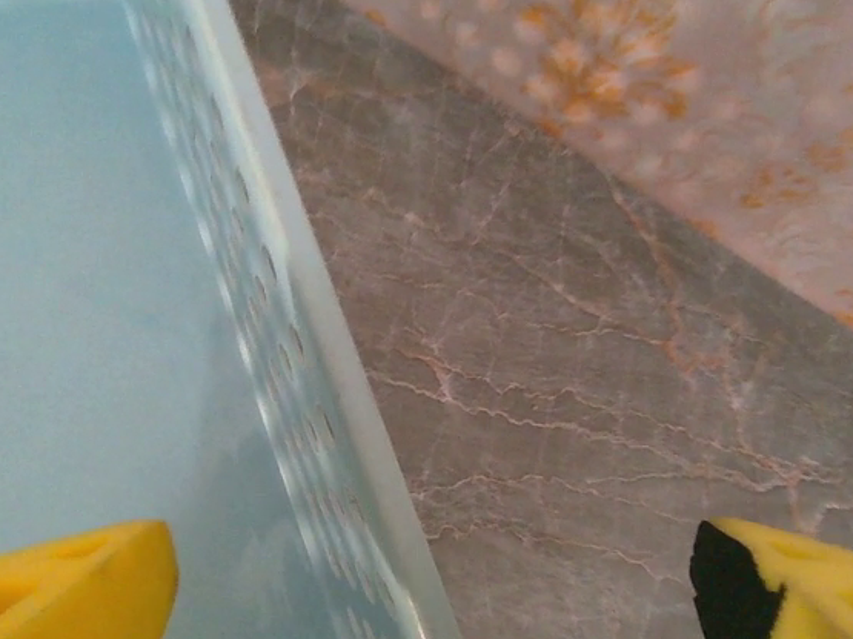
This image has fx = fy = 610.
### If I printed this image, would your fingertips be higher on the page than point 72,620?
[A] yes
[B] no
A

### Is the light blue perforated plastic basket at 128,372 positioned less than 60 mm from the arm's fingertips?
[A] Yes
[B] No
B

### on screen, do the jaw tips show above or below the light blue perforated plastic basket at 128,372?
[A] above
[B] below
B

